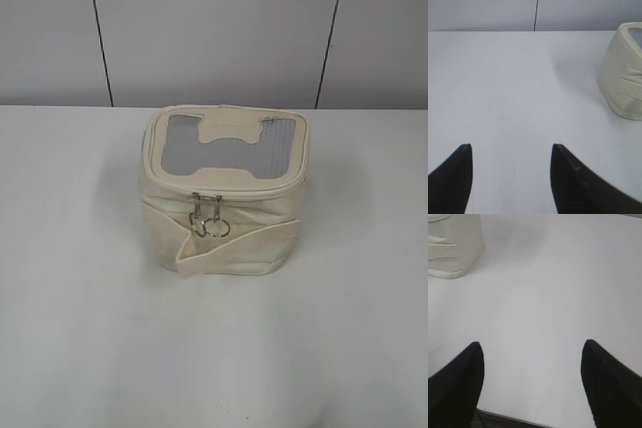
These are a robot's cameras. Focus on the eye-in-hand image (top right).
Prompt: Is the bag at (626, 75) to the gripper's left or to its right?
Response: Right.

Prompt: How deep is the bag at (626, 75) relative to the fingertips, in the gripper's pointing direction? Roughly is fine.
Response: 29 cm.

